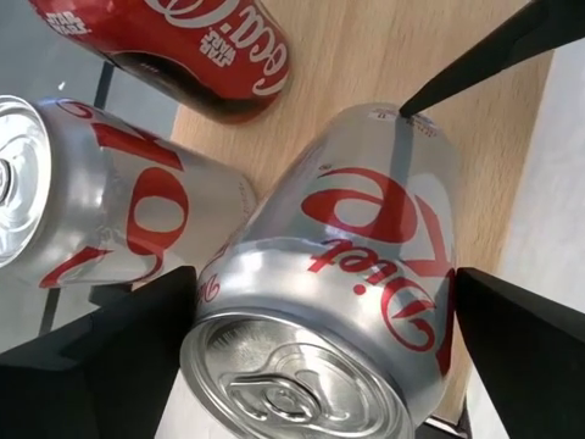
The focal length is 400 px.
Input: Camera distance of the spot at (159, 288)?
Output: About 8.9 centimetres.
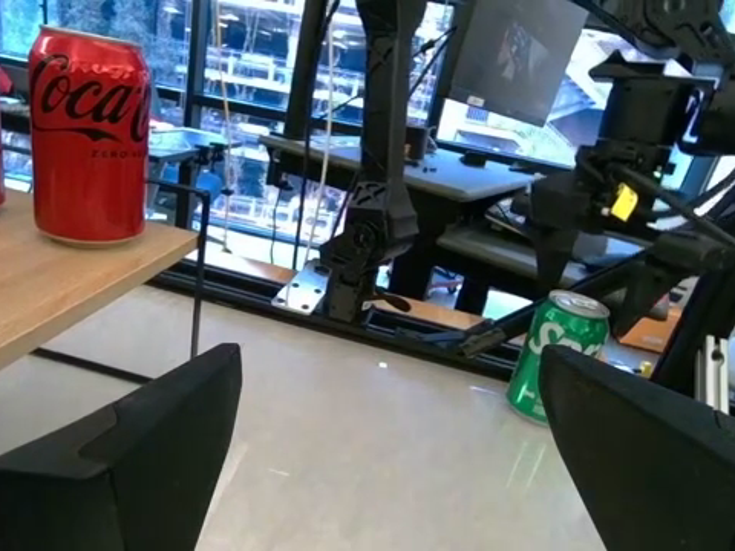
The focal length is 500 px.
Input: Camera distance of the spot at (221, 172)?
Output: About 233.3 centimetres.
